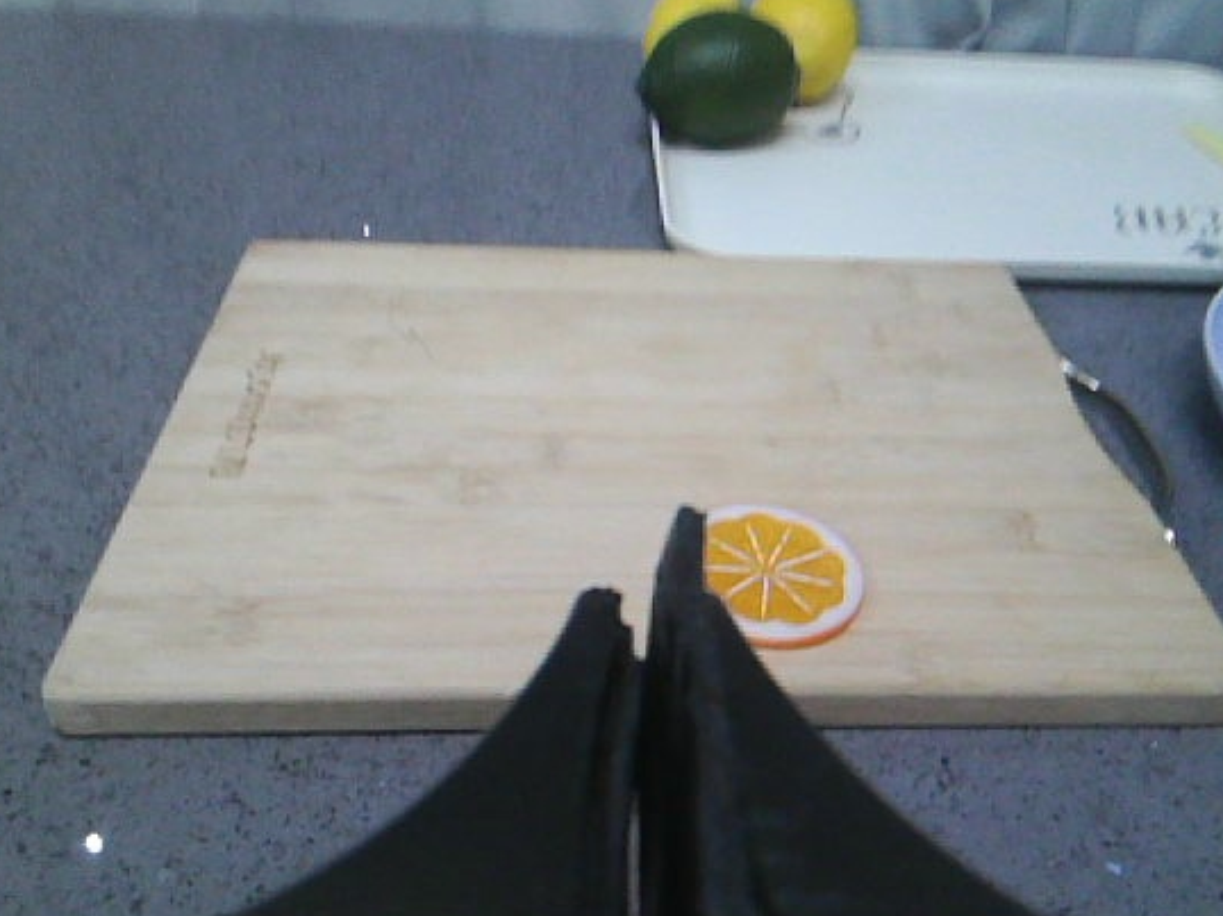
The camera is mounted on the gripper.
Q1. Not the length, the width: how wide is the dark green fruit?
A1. about 7.7 centimetres

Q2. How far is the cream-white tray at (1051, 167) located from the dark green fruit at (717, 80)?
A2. about 19.9 centimetres

